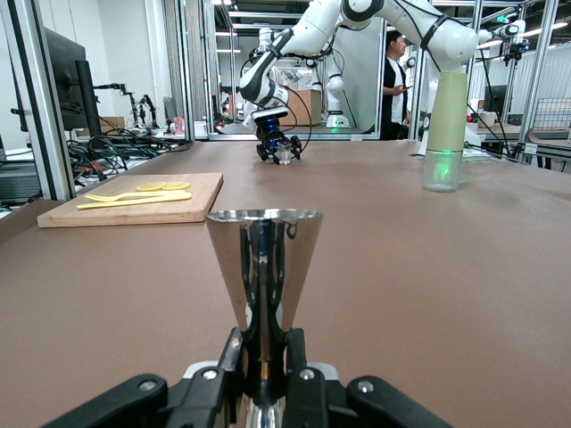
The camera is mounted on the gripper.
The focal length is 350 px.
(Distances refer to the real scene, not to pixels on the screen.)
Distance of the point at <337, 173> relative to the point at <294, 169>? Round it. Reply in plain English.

About 0.13 meters.

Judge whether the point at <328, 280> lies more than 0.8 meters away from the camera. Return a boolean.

false

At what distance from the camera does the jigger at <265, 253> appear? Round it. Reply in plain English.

The camera is 0.12 meters from the jigger at <265, 253>.

